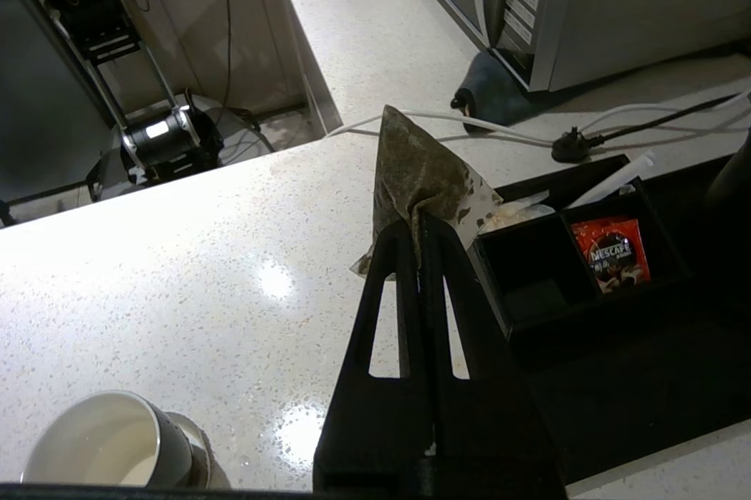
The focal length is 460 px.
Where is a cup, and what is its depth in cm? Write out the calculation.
Pixel: (108, 437)
Edge pixels: (42, 435), (204, 442)
Apparent size = sqrt((204 - 42)**2 + (442 - 435)**2) = 162 px
Real size ~ 11.4 cm
Distance from the camera = focal length * real size / apparent size = 460 * 11.4 / 162 = 32.4 cm
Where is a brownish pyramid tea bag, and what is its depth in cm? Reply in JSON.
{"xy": [421, 173], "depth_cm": 12.5}
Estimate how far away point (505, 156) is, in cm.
55.1
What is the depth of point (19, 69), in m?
1.303
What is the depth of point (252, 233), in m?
0.514
